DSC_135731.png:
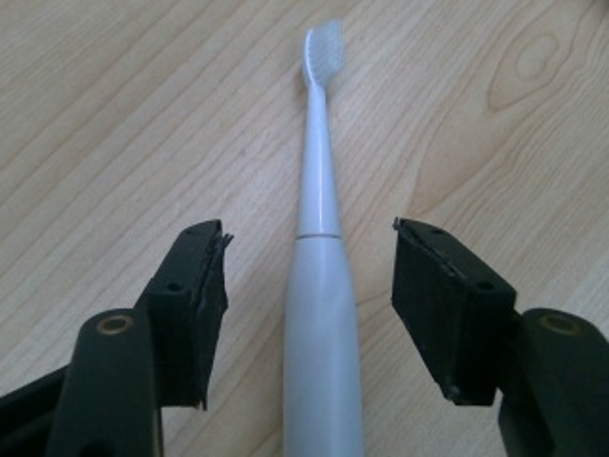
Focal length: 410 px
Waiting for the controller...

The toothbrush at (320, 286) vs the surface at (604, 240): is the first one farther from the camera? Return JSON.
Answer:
{"estimate": false}
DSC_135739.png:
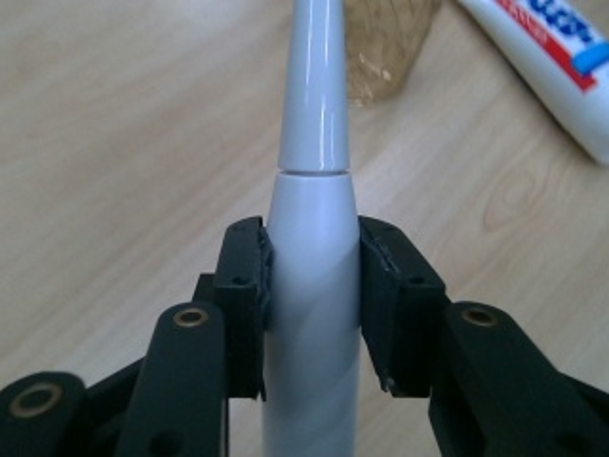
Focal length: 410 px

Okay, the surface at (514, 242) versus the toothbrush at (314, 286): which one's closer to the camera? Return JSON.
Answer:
{"estimate": "toothbrush at (314, 286)"}
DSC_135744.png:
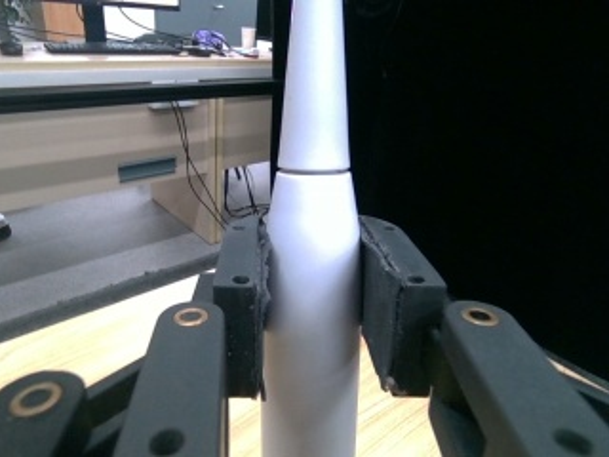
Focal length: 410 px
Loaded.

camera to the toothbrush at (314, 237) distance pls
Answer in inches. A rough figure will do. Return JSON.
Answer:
{"estimate_in": 4}
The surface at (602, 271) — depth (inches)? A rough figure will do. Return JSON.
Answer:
{"estimate_in": 29}
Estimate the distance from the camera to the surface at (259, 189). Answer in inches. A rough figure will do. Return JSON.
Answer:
{"estimate_in": 77}
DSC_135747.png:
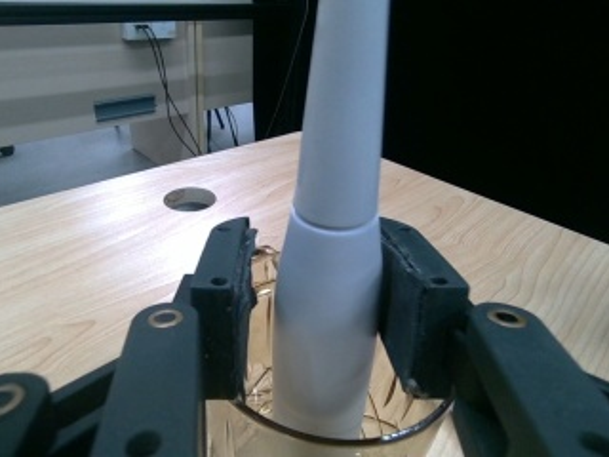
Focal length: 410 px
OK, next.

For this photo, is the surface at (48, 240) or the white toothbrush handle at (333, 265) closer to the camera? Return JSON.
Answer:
{"estimate": "white toothbrush handle at (333, 265)"}
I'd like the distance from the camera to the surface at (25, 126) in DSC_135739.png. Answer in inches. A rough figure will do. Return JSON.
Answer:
{"estimate_in": 9}
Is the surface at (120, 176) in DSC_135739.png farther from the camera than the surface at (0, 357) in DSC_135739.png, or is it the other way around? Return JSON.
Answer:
{"estimate": "surface at (120, 176) in DSC_135739.png"}
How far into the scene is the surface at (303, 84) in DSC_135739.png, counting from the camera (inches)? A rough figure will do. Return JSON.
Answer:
{"estimate_in": 4}
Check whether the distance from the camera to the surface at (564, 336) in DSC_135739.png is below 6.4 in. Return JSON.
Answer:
{"estimate": false}
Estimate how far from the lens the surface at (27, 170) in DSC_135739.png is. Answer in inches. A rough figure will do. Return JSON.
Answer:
{"estimate_in": 9}
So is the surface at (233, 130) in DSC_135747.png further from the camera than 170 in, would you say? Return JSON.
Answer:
{"estimate": false}
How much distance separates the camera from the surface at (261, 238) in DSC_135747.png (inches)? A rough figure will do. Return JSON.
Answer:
{"estimate_in": 13}
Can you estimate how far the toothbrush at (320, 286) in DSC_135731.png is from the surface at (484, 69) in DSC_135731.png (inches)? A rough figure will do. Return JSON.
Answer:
{"estimate_in": 5}
